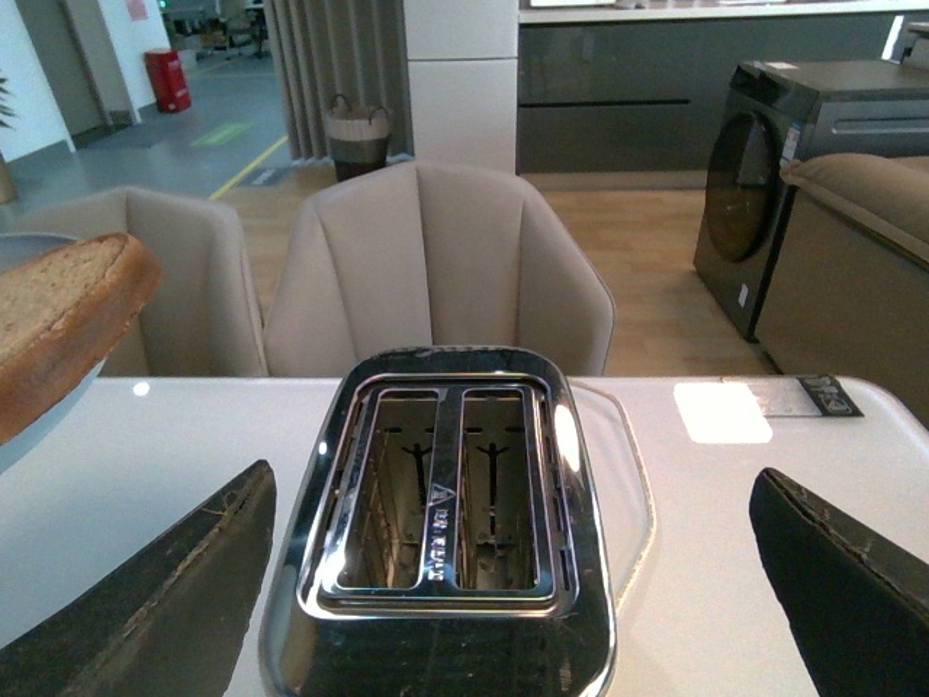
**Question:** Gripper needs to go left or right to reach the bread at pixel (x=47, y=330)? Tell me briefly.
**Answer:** Left, as far as I can tell.

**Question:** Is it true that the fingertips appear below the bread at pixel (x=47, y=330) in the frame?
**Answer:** Yes.

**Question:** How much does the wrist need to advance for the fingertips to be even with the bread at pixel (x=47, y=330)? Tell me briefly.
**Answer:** Roughly 8.4 centimetres ahead of the tips.

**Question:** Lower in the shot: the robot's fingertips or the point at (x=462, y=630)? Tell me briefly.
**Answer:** The point at (x=462, y=630) is lower in the shot.

